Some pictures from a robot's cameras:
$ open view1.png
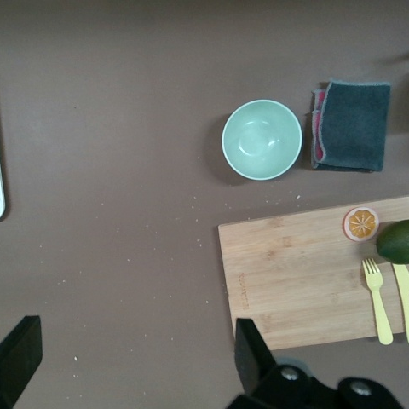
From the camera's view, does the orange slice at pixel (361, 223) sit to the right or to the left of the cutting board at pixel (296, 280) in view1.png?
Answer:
right
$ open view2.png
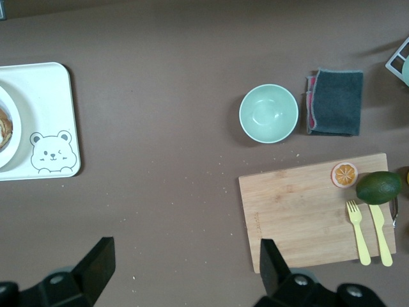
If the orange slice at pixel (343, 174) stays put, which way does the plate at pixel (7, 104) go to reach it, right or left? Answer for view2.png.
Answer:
right
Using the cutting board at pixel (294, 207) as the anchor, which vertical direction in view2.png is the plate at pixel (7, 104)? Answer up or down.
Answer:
up
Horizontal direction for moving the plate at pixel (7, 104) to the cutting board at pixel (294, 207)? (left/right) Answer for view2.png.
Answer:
right
